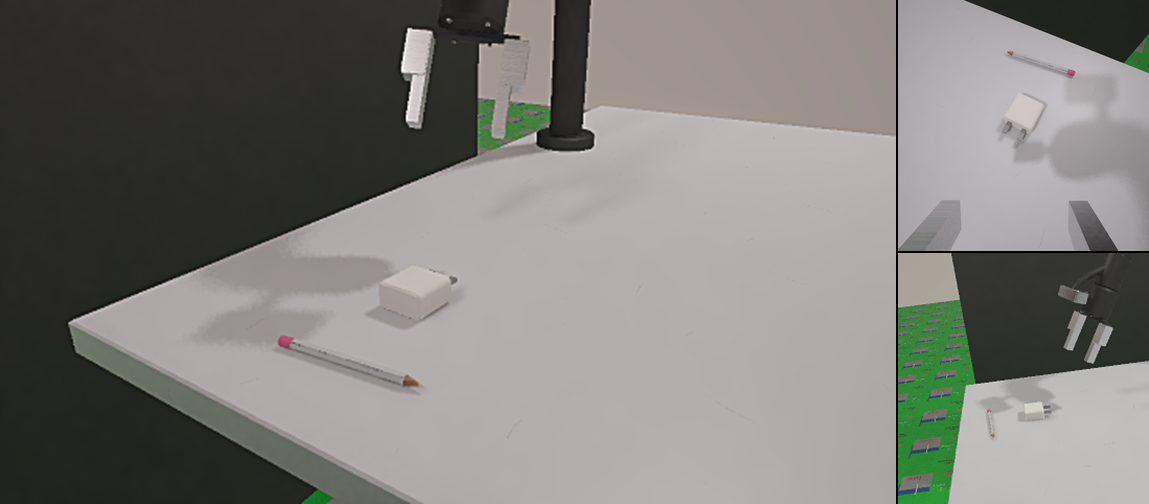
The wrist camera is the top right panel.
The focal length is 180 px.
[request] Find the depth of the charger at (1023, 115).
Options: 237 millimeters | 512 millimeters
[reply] 237 millimeters
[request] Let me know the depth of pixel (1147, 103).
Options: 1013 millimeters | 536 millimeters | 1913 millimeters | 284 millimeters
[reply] 284 millimeters
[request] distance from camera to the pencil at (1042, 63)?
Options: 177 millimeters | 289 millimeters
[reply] 289 millimeters
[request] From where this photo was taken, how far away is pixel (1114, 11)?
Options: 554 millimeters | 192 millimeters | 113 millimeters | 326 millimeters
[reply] 554 millimeters
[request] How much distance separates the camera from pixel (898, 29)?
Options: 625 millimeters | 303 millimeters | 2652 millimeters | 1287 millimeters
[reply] 303 millimeters
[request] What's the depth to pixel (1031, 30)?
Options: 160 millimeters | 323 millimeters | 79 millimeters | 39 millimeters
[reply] 323 millimeters
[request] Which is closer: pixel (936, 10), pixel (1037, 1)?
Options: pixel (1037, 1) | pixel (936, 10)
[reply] pixel (936, 10)
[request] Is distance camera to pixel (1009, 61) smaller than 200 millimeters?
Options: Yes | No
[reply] No
